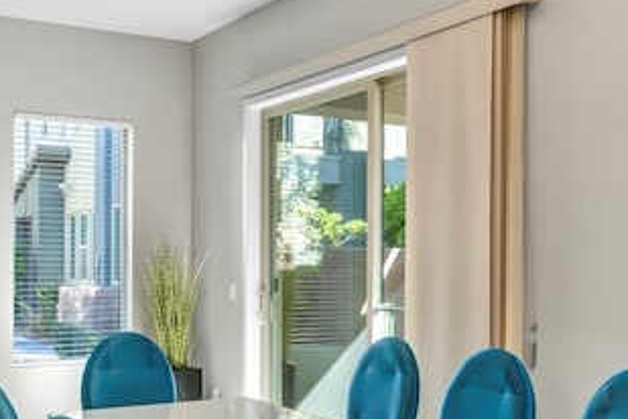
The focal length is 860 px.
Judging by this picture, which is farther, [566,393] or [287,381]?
[287,381]

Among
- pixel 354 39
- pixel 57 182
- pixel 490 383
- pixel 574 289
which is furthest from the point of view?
pixel 57 182

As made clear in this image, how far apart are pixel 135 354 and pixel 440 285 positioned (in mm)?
1391

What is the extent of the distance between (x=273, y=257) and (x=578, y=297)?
263 centimetres

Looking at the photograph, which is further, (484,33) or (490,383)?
(484,33)

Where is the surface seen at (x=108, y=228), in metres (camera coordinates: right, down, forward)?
(-1.48, 0.14, 6.12)

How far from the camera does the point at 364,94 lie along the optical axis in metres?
4.90

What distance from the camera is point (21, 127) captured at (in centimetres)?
577

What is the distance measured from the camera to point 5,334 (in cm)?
554

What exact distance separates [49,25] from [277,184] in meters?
1.90

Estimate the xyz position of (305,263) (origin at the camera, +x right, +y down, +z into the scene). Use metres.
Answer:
(-0.05, 0.34, 5.32)

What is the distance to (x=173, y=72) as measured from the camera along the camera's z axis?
6384 millimetres

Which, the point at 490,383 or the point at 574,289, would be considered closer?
the point at 490,383

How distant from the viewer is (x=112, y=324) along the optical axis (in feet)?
19.9

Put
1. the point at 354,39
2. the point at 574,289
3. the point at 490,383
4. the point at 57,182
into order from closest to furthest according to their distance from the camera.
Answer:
the point at 490,383 < the point at 574,289 < the point at 354,39 < the point at 57,182

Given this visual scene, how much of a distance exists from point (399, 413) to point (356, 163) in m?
2.12

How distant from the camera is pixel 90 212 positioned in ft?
19.8

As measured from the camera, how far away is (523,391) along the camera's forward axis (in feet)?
8.89

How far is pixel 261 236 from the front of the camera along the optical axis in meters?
5.73

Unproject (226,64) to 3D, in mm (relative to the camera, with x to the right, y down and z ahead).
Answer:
(-606, -995, 5990)

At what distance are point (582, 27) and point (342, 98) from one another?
185 cm

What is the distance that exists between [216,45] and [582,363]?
12.2 feet

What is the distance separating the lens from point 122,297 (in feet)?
20.1
